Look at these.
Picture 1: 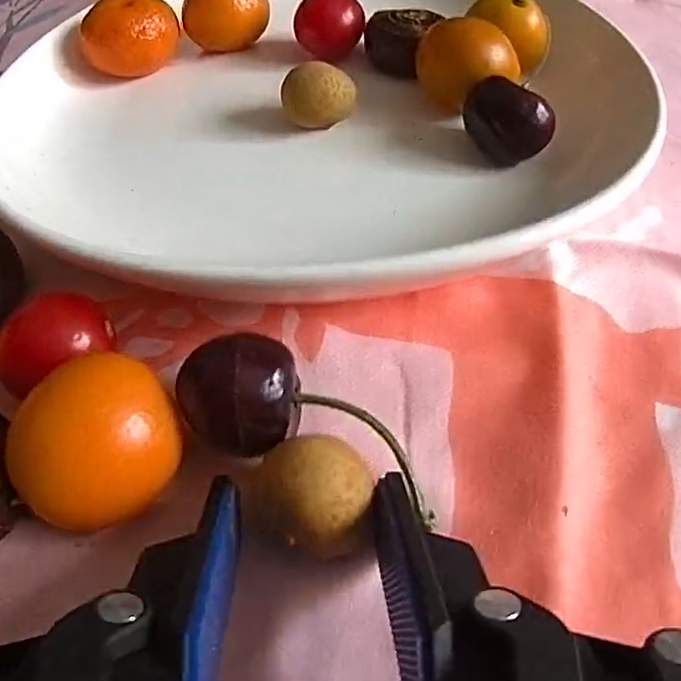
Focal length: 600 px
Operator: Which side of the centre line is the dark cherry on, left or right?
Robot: Left.
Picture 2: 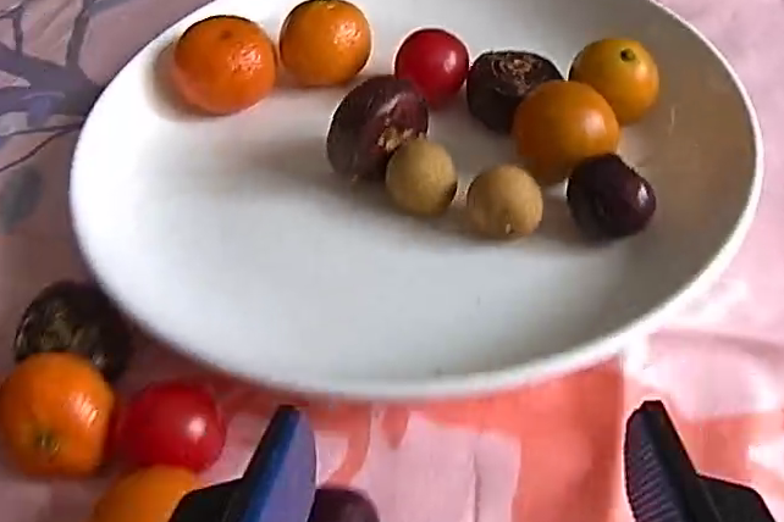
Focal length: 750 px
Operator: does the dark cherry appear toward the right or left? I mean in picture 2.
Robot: Right.
